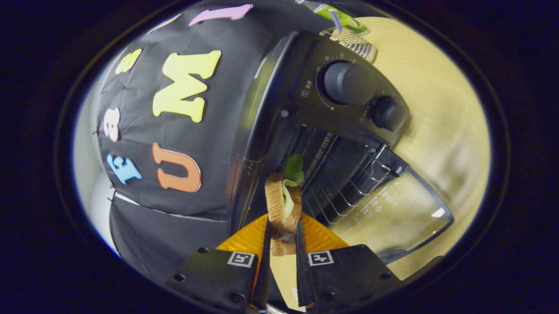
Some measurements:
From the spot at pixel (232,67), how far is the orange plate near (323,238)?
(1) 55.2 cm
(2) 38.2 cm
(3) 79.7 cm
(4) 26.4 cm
(1) 55.2 cm
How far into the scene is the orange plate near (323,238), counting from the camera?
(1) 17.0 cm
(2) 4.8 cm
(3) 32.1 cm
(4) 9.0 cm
(4) 9.0 cm
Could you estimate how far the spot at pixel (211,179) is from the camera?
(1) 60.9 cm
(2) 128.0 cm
(1) 60.9 cm
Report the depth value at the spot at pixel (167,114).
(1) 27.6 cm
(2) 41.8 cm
(2) 41.8 cm
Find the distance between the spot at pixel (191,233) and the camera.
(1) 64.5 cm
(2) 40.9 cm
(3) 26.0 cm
(1) 64.5 cm
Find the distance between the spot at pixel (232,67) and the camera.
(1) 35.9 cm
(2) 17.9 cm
(1) 35.9 cm
